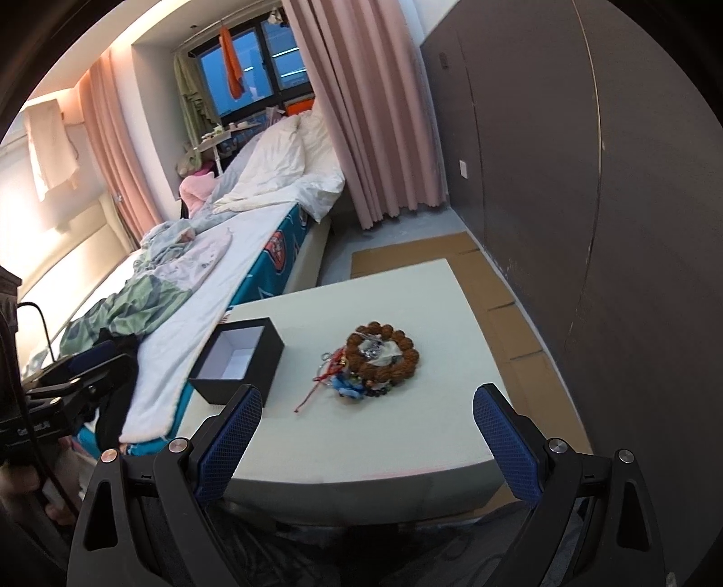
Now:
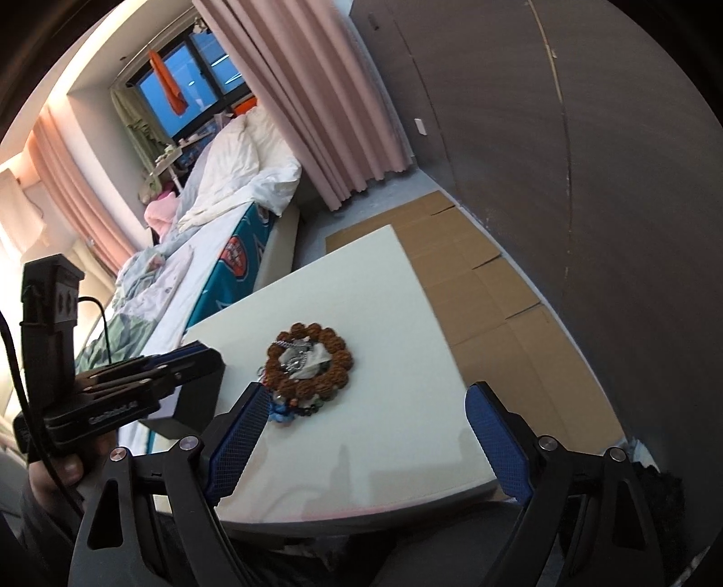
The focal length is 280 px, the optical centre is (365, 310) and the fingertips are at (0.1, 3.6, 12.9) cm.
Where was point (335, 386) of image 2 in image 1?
[404, 376]
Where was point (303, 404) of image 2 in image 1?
[375, 386]
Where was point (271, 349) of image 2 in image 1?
[351, 337]
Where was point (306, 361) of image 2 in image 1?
[382, 352]
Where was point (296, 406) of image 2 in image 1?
[370, 387]
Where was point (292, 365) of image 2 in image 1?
[370, 354]
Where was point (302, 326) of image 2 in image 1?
[378, 324]
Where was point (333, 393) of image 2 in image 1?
[401, 382]
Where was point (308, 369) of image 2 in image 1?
[383, 359]
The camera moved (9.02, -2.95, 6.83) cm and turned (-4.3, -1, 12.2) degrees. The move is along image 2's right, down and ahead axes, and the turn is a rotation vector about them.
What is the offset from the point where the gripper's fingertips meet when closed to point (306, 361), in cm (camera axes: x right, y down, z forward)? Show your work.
In image 1: (382, 352)
Lens distortion: small
Corrected for the turn = (382, 352) rotated by (4.3, 1, -12.2) degrees = (393, 326)
Shift in x = 393 - 306 = 87 px
Pixels from centre = 393 - 365 = 28 px
Depth = (focal length * move right - pixels from centre * move ahead) / shift = (280 * 9.02 - 28 * 6.83) / 87 = (2525.6 - 191.24) / 87 = 2334.36 / 87 = 26.8 cm
Right of the camera ~ -5.8 cm
Down from the camera ~ 5.0 cm
Offset = (right, down, depth) - fingertips = (-5.8, 5.0, 26.8) - (0.1, 3.6, 12.9) = (-5.9, 1.4, 13.9) cm
Would closing now pinch that exact spot? no
